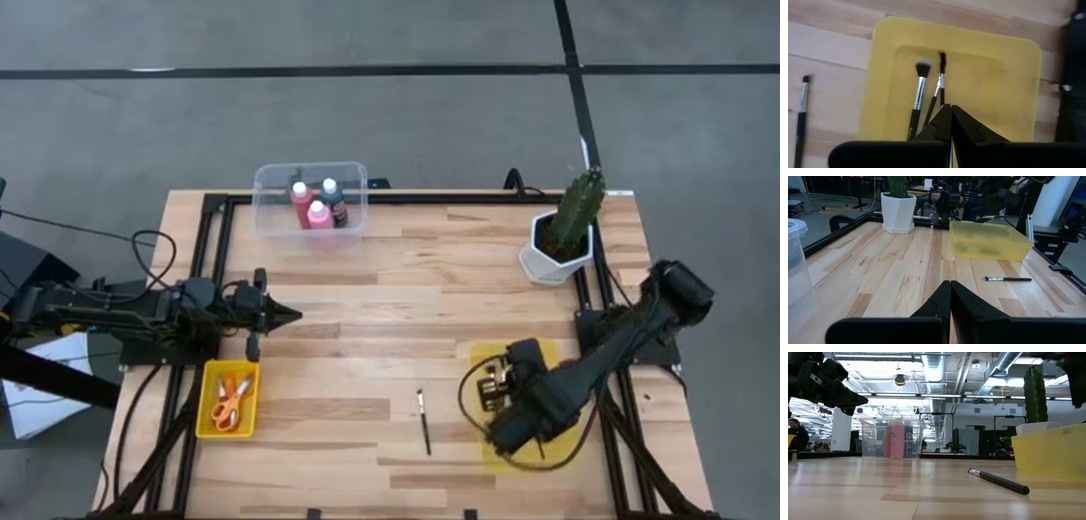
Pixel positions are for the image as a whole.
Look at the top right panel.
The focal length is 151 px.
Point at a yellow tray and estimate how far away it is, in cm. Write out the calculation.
Pixel: (1006, 93)
Opposite edges: (867, 77), (1037, 97)
Apparent size = √((1037 − 867)² + (97 − 77)²) = 171 px
Actual size ≈ 26.7 cm
Depth = focal length × actual size / apparent size = 151 × 26.7 / 171 = 23.6 cm
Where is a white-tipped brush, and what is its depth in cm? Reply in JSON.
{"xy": [919, 88], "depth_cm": 22.3}
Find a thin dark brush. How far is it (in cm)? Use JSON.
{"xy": [942, 79], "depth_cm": 22.6}
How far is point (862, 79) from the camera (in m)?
0.220
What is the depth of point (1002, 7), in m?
0.241
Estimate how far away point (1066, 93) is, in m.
0.230
